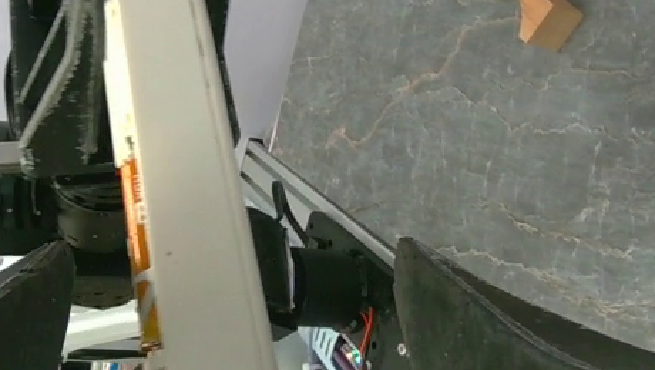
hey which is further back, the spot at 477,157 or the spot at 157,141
the spot at 477,157

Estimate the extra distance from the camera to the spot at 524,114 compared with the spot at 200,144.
27.1 centimeters

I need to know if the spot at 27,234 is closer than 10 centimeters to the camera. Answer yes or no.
no

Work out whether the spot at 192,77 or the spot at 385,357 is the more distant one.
the spot at 385,357

